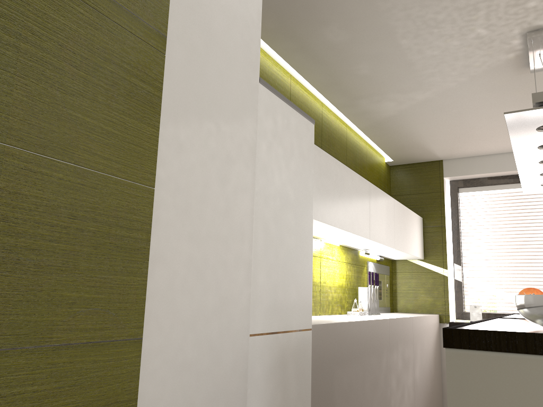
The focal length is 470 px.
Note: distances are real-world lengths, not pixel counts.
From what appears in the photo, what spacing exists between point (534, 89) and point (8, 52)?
331 cm

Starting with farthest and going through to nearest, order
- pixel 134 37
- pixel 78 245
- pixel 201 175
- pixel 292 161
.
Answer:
pixel 292 161 > pixel 201 175 > pixel 134 37 > pixel 78 245

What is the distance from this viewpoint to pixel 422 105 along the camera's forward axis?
3564 millimetres

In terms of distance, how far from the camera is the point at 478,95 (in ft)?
11.1

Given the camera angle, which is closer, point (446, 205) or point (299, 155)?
point (299, 155)

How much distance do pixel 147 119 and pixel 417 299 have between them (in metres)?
4.11

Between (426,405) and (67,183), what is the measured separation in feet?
12.4

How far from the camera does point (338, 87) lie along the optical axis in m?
3.31

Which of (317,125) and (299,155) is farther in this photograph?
(317,125)

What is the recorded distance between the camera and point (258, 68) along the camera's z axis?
191 cm

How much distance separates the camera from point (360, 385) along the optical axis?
8.73 ft

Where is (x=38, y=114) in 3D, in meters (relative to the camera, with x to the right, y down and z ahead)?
(-0.52, -0.20, 1.04)

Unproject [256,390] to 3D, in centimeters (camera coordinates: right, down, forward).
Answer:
(-6, 69, 173)

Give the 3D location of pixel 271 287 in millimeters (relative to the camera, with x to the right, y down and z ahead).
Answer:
(-1, 335, 1875)

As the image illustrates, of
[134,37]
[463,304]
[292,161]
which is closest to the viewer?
[134,37]

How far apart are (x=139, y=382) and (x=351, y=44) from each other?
2211 millimetres

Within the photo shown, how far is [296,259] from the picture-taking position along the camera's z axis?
6.84 ft

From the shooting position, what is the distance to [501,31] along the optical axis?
8.42 ft

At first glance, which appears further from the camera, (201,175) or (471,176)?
(471,176)

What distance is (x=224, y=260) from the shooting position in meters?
1.61

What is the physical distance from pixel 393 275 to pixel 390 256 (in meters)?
0.42

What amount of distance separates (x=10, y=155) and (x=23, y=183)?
6cm

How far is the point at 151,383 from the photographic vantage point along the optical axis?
128cm
